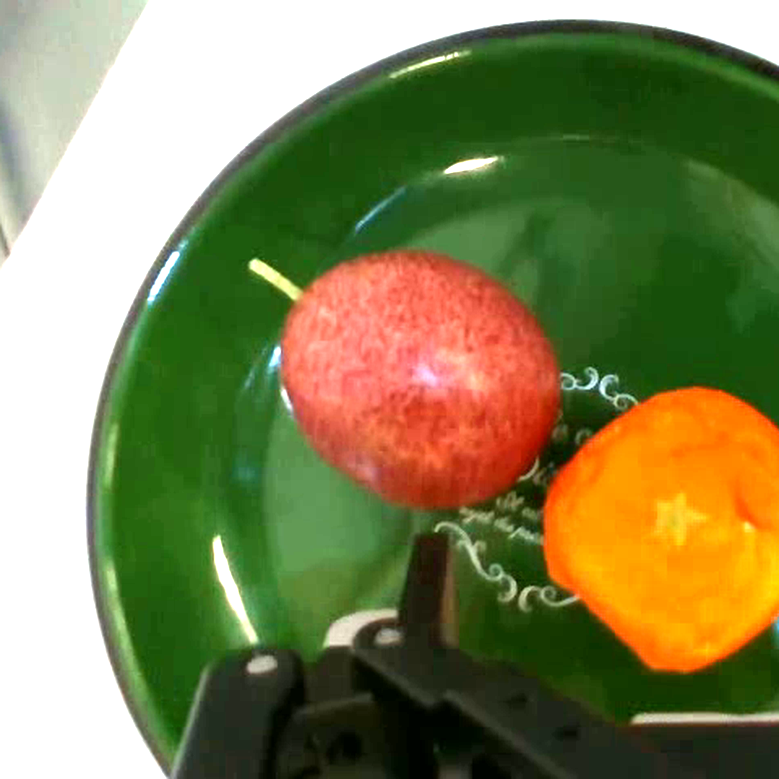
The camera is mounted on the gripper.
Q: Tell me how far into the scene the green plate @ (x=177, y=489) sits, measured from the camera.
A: 0.254 m
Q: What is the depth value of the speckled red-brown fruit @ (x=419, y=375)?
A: 0.205 m
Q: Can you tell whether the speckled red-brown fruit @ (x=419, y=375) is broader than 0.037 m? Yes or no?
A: yes
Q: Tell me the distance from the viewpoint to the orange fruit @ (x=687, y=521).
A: 0.203 m
